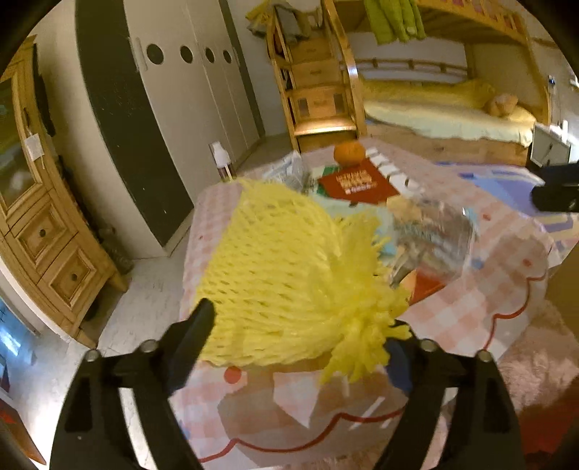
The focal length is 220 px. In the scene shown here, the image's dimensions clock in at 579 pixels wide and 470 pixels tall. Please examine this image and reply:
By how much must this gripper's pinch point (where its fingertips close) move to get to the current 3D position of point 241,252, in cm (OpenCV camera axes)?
(-3.4, -2.9, 2.9)

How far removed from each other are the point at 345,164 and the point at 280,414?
287 millimetres

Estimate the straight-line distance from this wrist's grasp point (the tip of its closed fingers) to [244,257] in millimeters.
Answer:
48

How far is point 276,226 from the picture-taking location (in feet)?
0.507

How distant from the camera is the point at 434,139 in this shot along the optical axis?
3.593 ft

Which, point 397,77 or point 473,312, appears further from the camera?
point 397,77

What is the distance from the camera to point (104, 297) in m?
0.929

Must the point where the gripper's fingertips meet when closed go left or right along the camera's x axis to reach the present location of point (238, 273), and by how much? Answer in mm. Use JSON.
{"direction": "left", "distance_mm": 35}

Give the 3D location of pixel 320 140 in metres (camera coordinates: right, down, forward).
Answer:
(0.219, -0.721, 1.421)

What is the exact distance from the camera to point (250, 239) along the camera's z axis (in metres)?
0.162

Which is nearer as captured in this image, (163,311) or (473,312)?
(473,312)

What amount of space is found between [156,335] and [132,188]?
2.170 ft

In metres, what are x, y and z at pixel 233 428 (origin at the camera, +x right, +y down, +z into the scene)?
(-0.038, 0.127, 0.111)

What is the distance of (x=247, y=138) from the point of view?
208.6 cm

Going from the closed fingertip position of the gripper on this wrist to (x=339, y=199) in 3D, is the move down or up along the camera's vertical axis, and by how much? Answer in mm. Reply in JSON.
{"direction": "up", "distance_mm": 84}

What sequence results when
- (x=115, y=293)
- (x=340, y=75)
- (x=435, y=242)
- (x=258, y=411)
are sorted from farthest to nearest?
(x=340, y=75)
(x=115, y=293)
(x=435, y=242)
(x=258, y=411)

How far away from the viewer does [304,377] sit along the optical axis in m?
0.133

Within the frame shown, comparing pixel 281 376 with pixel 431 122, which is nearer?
pixel 281 376

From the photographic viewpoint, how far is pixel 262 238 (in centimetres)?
15.6

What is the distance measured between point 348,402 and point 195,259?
240 mm

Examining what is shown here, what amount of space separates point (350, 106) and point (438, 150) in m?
0.685

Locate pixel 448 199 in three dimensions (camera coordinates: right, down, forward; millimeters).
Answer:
(215, -61, 239)

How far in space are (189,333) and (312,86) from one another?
6.272 feet

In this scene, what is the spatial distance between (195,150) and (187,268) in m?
1.312

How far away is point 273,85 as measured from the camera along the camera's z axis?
219.6 centimetres

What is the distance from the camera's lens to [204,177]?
1.408 m

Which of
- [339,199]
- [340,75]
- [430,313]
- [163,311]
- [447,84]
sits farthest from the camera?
[447,84]
